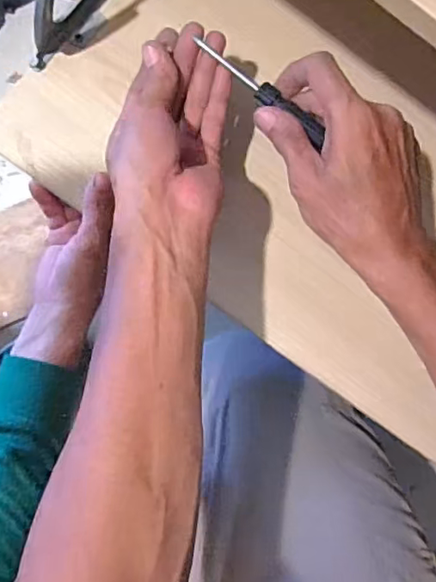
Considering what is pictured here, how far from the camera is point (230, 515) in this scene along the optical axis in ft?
1.713

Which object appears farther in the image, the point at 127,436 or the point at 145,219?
the point at 145,219

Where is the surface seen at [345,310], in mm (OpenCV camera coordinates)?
(110, 16, 480)

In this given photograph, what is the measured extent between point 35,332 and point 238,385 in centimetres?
20.9

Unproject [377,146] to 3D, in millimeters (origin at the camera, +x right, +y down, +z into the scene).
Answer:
(100, -91, 343)

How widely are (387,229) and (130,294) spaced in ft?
0.539

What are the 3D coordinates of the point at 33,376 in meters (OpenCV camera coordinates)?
(-0.139, 0.063, 0.439)

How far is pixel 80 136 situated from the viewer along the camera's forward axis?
1.547ft

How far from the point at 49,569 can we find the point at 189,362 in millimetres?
127

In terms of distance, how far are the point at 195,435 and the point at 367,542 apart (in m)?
0.241

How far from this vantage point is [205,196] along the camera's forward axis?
1.183ft

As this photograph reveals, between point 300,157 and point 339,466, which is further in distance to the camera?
point 339,466

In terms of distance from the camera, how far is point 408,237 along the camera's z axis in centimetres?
35.6

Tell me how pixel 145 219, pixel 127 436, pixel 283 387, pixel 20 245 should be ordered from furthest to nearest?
pixel 20 245, pixel 283 387, pixel 145 219, pixel 127 436

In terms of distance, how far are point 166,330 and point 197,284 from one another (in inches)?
1.44

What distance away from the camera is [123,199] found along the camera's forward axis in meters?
0.353

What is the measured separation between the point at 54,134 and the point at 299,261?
0.758 feet

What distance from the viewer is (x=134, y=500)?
0.308m

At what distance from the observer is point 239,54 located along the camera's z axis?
485 mm

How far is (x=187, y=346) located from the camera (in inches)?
13.43

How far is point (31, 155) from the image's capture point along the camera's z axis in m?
0.462

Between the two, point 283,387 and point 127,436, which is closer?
point 127,436

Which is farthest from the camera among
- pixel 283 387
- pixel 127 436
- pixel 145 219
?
pixel 283 387
